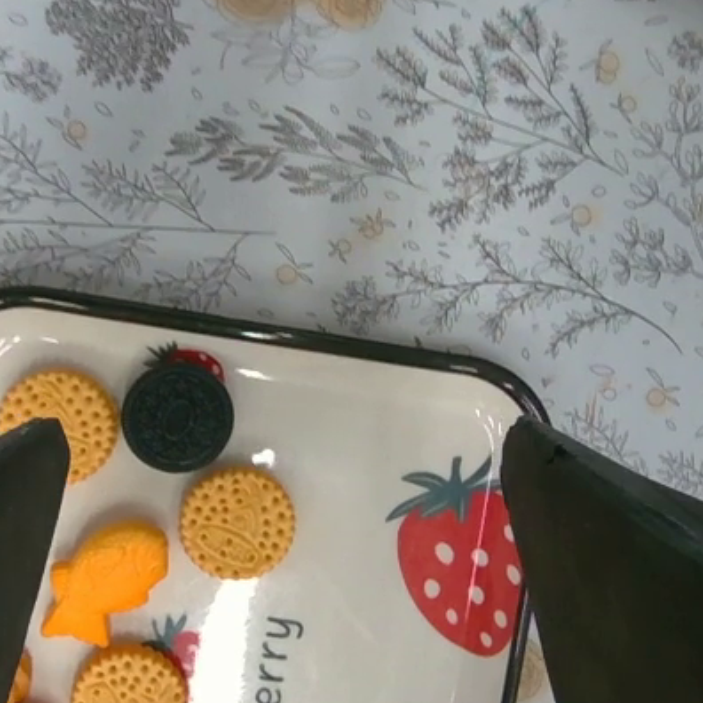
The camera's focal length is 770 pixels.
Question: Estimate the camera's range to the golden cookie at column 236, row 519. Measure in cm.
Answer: 32.0

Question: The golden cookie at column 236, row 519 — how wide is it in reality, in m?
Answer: 0.047

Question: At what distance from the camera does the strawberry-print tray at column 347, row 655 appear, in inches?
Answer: 13.2

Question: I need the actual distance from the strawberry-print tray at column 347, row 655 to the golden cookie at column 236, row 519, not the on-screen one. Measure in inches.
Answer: 3.2

